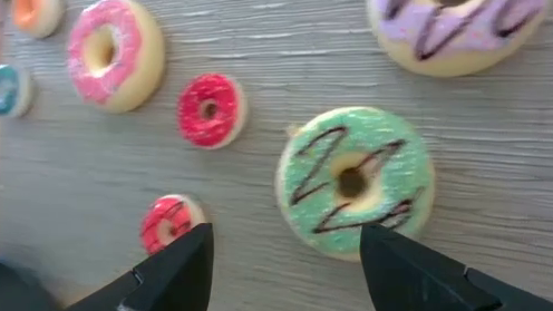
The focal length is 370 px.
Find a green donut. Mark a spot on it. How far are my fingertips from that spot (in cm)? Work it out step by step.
Where the fingertips would meet: pixel (296, 245), depth ≈ 10.9 cm
Green donut: pixel (355, 171), depth ≈ 20.8 cm
Forward = object depth - fingertip depth = 20.8 - 10.9 = 9.9 cm
Right of the fingertips ≈ 4.3 cm
Down from the fingertips ≈ -2.6 cm
Total distance = sqrt(forward^2 + right^2 + down^2) = sqrt(9.9^2 + 4.3^2 + (-2.6)^2) = 11.1 cm
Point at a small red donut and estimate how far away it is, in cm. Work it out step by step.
Location: (211, 103)
Edge pixels: (212, 74), (212, 148)
Span in pixels = 148 - 74 = 74 px
Physical span ≈ 5.0 cm
Depth = focal length * physical span / span in pixels = 370 * 5.0 / 74 = 25.0 cm
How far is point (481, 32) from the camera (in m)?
0.182
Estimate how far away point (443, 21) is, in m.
0.186
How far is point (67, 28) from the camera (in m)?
0.323
